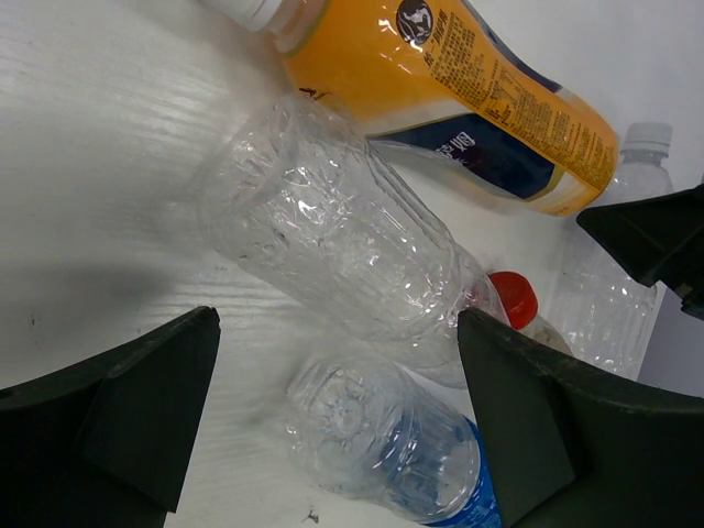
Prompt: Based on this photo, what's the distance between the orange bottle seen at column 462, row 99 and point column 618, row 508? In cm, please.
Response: Around 12.9 centimetres, point to point.

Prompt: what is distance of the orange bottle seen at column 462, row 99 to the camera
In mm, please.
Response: Somewhere near 151 millimetres.

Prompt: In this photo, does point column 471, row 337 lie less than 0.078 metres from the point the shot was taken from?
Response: Nope

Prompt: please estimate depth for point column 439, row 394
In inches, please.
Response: I'd estimate 11.1 inches.

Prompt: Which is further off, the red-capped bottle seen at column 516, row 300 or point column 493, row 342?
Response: The red-capped bottle seen at column 516, row 300, it's more distant.

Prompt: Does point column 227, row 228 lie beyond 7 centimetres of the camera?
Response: Yep

